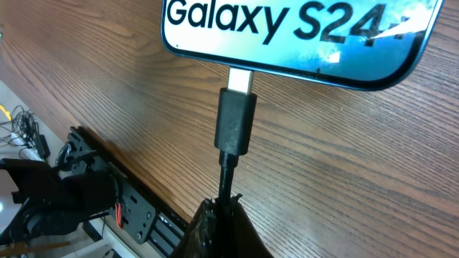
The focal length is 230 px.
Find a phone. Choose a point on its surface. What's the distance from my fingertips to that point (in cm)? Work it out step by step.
Where the fingertips would meet: pixel (226, 213), depth ≈ 9.5 cm
Phone: pixel (349, 44), depth ≈ 5.5 cm
Ahead = object depth - fingertip depth = 5.5 - 9.5 = -4.0 cm
Right of the fingertips ≈ 2.9 cm
Down from the fingertips ≈ -5.5 cm
Total distance = √(ahead² + right² + down²) = √((-4.0)² + 2.9² + (-5.5)²) = 7.4 cm
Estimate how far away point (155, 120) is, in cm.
36.2
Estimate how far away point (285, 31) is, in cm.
6.2
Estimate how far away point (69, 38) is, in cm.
46.4
